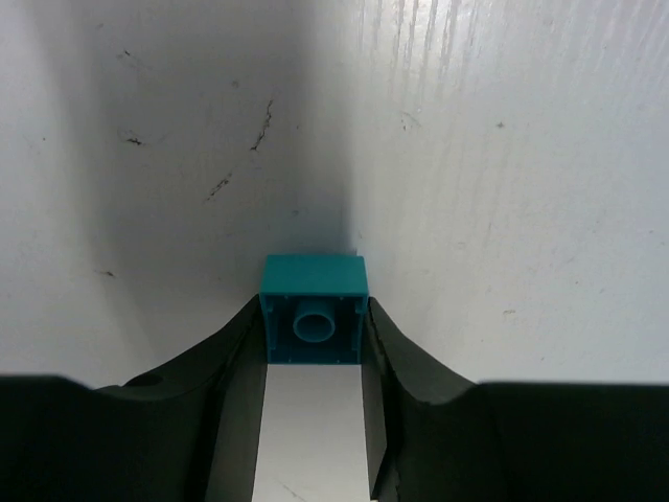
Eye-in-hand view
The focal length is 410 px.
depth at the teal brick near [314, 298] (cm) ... 12.2
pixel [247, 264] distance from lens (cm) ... 14.2
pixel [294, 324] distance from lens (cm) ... 12.0
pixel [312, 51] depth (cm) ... 10.3
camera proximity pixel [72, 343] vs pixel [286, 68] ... pixel [286, 68]
